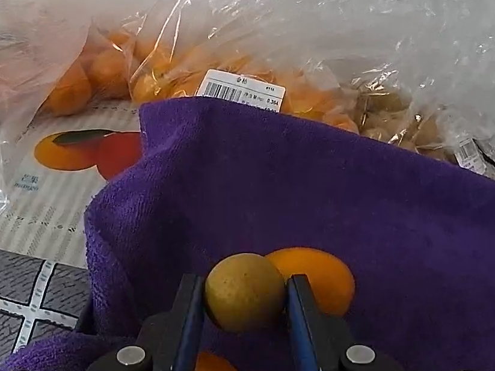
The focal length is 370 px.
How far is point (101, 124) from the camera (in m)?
0.24
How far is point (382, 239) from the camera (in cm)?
19.6
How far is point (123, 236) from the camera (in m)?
0.13
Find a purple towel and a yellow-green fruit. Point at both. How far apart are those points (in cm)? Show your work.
Purple towel: at (430, 229), depth: about 20.8 cm
Yellow-green fruit: at (243, 290), depth: about 10.9 cm
Offset across the image: about 11.6 cm
Depth offset = 20.8 - 10.9 = 9.9 cm
Total distance = sqrt(offset across the image^2 + depth offset^2) = sqrt(11.6^2 + 9.9^2) = 15.3 cm
